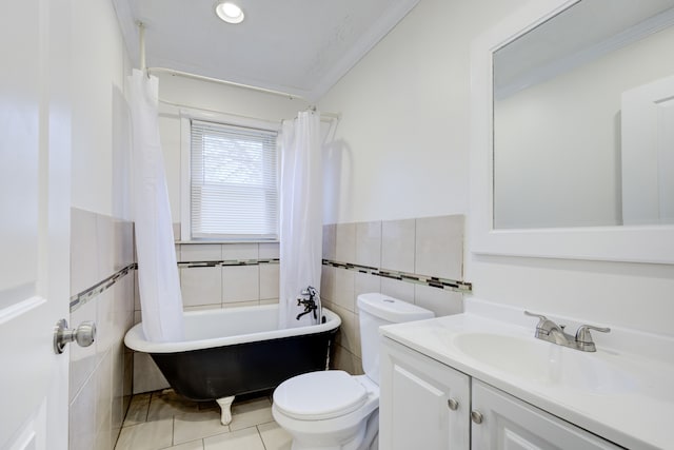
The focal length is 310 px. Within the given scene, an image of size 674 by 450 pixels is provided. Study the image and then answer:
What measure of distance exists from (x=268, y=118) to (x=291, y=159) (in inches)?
22.5

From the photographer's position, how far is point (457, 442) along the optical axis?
0.84 meters

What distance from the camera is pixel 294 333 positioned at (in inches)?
78.3

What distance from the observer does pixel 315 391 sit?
4.88ft

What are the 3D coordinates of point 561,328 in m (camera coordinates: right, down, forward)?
(0.73, 0.33, 0.99)

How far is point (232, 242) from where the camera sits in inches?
102

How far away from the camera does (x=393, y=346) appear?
1.11 m

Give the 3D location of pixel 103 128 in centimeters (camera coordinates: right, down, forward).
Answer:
(-114, -47, 149)

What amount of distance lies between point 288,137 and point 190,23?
94 centimetres

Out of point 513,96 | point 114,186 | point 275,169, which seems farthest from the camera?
point 275,169

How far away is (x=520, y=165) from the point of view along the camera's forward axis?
122cm

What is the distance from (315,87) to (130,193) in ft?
5.64

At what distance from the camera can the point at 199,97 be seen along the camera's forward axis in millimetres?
2492

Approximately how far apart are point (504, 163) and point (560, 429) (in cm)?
94

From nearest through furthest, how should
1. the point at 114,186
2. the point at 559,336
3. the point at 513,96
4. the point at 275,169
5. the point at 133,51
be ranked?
the point at 559,336 → the point at 513,96 → the point at 114,186 → the point at 133,51 → the point at 275,169

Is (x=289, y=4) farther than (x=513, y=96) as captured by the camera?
Yes

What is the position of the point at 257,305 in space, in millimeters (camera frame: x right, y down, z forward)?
(-692, 696, 2658)

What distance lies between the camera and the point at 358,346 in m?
2.05

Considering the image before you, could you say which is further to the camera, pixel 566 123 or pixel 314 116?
pixel 314 116

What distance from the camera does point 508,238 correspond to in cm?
119

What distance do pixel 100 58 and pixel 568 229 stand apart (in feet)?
6.90

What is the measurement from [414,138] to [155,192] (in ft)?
5.11
